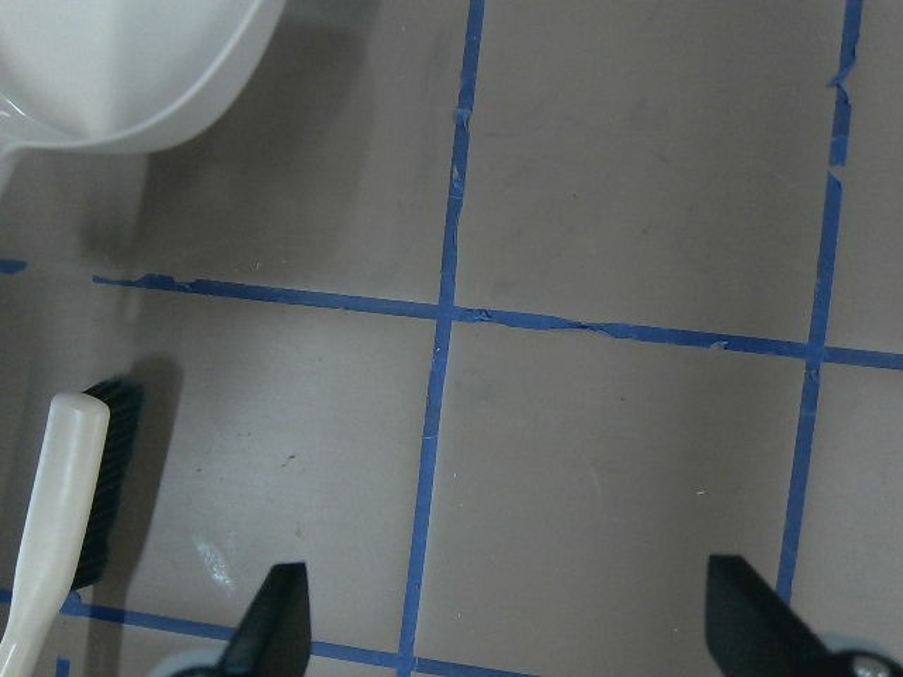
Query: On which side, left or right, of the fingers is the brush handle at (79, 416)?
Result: left
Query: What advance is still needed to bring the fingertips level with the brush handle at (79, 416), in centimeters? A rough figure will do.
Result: 25
